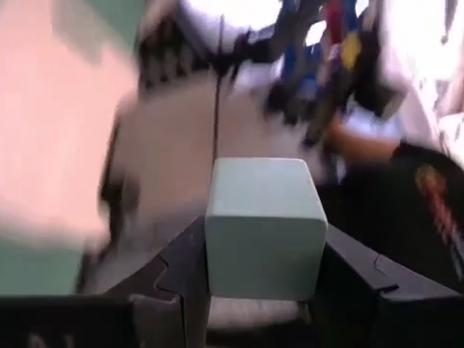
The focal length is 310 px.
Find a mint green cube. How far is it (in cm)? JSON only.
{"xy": [263, 227], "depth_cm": 8.1}
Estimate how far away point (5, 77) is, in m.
0.274
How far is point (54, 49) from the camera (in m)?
0.327
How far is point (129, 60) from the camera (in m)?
0.436
